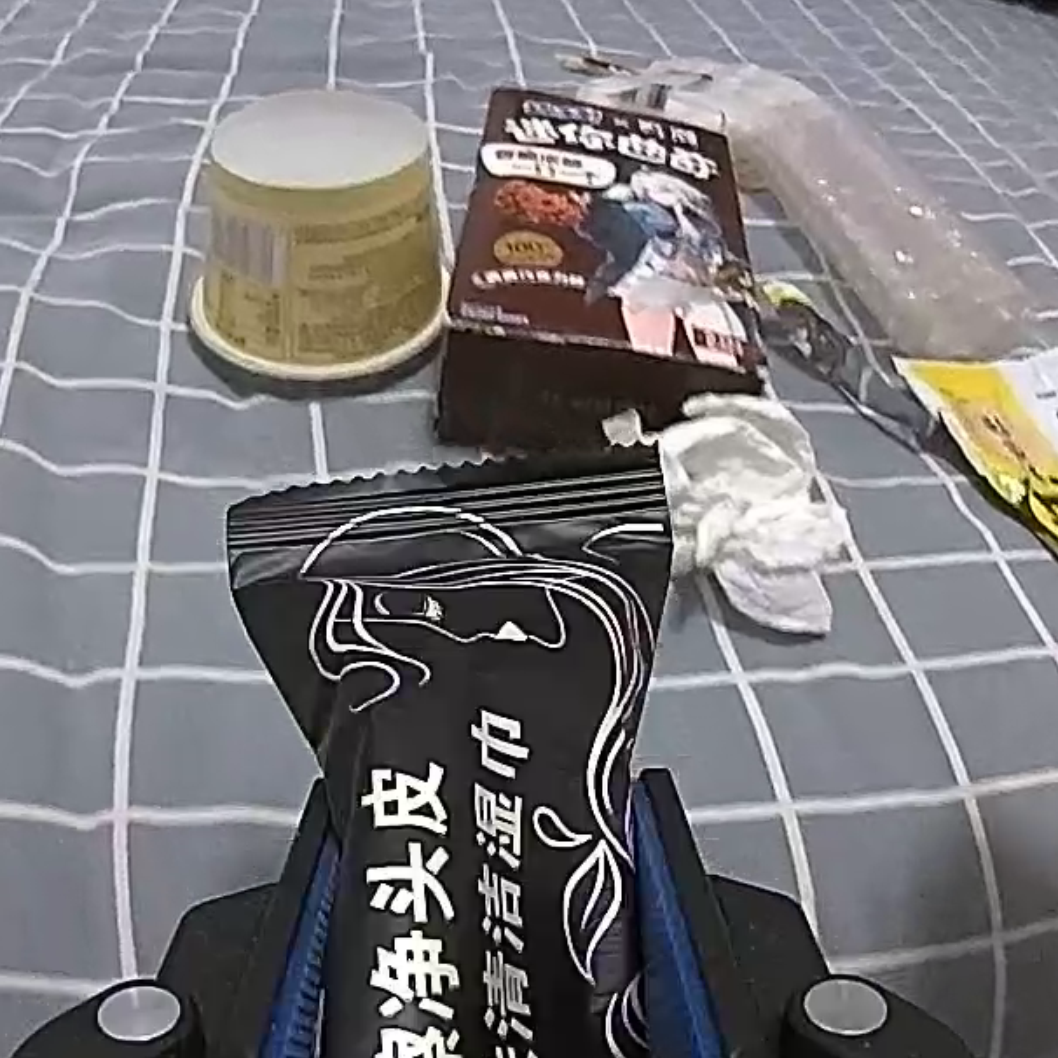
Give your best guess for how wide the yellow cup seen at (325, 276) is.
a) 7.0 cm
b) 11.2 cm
a)
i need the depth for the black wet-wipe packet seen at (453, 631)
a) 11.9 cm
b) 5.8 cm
a)
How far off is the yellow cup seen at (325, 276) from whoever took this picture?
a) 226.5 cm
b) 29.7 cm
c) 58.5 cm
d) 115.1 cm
b)
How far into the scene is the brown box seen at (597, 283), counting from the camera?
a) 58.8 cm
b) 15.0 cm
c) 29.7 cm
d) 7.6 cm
c)
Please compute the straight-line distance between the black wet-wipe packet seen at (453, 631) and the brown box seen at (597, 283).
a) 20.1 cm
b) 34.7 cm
a)
